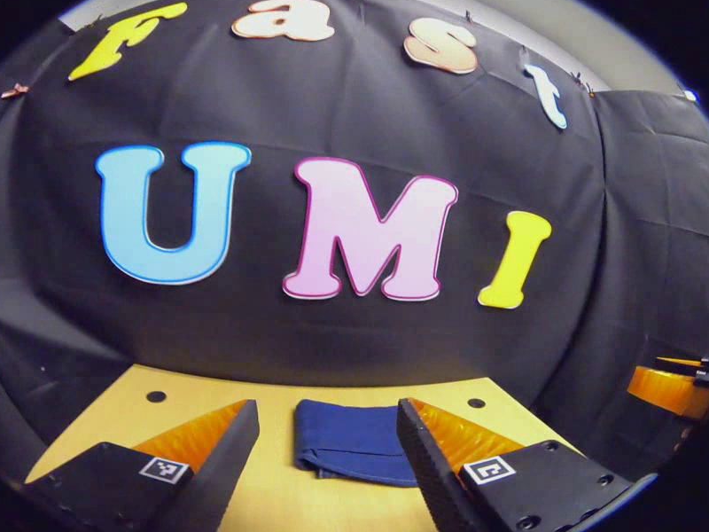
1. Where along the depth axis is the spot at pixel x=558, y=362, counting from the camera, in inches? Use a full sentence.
From the viewpoint of this photo, the spot at pixel x=558, y=362 is 30.5 inches away.
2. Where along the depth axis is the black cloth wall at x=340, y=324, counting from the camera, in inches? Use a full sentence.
From the viewpoint of this photo, the black cloth wall at x=340, y=324 is 22.0 inches away.
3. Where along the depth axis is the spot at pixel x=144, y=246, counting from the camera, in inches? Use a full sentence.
From the viewpoint of this photo, the spot at pixel x=144, y=246 is 16.0 inches away.
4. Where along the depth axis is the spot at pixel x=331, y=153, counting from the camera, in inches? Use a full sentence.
From the viewpoint of this photo, the spot at pixel x=331, y=153 is 17.6 inches away.
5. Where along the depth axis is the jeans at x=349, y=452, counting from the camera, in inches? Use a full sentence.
From the viewpoint of this photo, the jeans at x=349, y=452 is 16.3 inches away.
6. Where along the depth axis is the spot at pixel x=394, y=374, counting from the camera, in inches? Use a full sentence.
From the viewpoint of this photo, the spot at pixel x=394, y=374 is 25.8 inches away.
